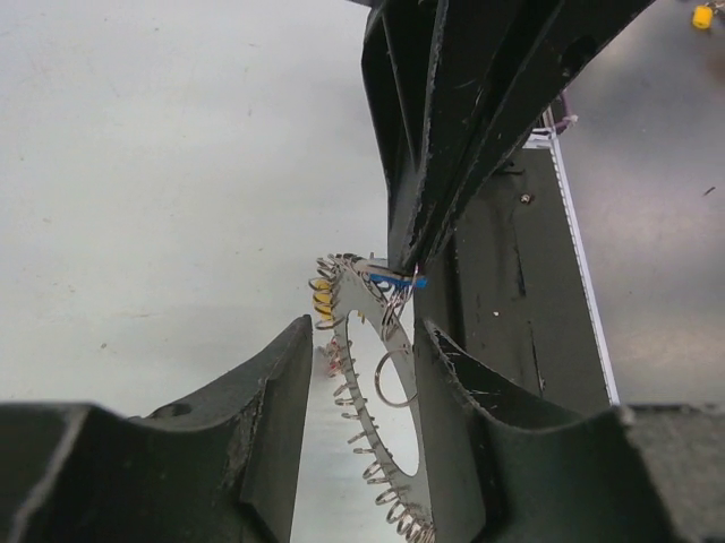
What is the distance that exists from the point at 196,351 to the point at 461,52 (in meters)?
0.313

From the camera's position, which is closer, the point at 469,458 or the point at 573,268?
the point at 469,458

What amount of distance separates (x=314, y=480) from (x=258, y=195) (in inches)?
10.00

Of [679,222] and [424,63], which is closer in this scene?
[424,63]

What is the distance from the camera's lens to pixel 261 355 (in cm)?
10.7

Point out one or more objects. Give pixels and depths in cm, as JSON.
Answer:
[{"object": "held key", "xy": [395, 279], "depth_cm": 15.6}]

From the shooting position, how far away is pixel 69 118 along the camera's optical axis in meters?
0.434

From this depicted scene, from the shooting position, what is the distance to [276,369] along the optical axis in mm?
98

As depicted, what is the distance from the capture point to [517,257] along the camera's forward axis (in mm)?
418

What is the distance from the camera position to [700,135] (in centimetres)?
52.0

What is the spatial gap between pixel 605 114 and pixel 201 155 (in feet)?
1.502

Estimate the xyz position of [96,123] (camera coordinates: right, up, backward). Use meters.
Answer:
(-0.267, 0.150, -0.434)

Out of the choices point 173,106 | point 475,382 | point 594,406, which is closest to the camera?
point 475,382

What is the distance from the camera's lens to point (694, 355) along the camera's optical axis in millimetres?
394

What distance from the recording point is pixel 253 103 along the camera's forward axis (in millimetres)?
467

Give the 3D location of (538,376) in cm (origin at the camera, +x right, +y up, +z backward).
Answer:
(14.4, -8.5, -36.9)

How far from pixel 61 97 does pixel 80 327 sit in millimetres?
255

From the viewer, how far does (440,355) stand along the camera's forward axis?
107mm
